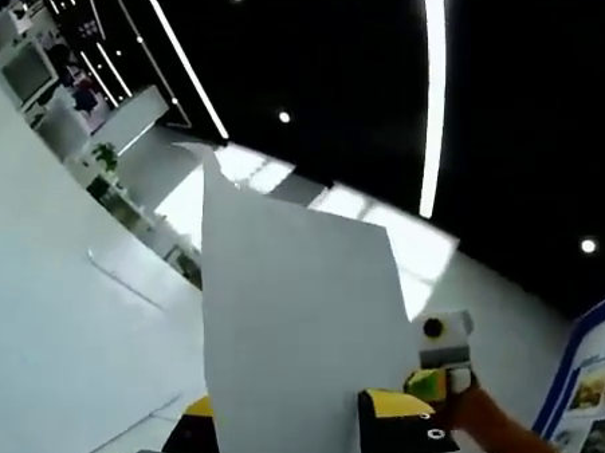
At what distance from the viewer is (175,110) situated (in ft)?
18.03

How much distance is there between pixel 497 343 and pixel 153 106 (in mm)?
6588

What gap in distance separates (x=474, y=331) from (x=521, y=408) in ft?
2.98

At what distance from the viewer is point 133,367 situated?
7.36 inches

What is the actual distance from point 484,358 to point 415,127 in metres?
2.29

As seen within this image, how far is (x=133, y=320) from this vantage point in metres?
0.28

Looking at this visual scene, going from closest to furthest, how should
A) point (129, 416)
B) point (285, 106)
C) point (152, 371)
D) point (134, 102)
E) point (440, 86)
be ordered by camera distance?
point (129, 416) → point (152, 371) → point (440, 86) → point (285, 106) → point (134, 102)

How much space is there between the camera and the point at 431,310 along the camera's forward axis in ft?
7.76

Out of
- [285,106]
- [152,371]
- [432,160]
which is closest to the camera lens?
[152,371]

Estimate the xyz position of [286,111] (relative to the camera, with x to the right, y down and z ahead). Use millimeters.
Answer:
(-180, -1306, 3024)

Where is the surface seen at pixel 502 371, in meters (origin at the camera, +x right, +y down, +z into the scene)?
(1.788, 1.226, 1.786)

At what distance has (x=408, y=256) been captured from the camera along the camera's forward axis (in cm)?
277.6

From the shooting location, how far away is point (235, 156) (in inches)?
180.51

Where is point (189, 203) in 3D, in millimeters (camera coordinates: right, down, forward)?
(-1741, -394, 4142)

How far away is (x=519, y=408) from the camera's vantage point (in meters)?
1.51

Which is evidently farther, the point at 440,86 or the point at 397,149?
the point at 397,149

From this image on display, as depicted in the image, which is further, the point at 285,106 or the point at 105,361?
the point at 285,106

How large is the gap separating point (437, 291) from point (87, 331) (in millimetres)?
2781

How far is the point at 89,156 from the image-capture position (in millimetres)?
2196

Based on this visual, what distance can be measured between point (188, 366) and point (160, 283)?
0.38 metres

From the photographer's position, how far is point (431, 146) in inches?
77.11

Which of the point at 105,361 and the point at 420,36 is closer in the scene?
the point at 105,361

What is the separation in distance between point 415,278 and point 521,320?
1.22m
